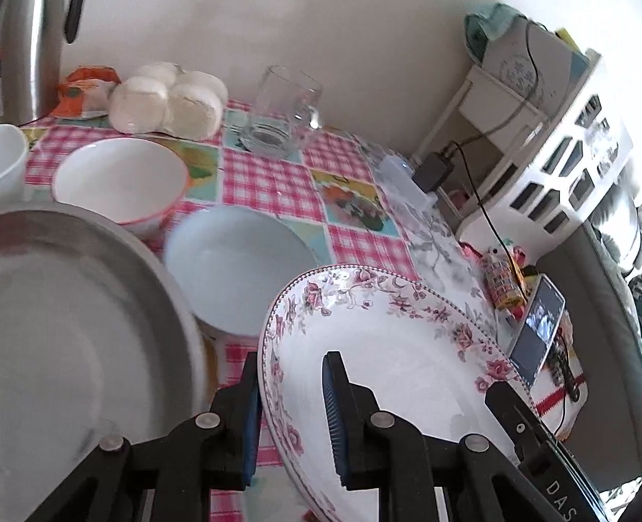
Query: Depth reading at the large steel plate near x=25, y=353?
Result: 4.7in
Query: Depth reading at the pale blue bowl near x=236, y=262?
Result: 9.6in
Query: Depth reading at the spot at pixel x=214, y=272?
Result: 9.0in
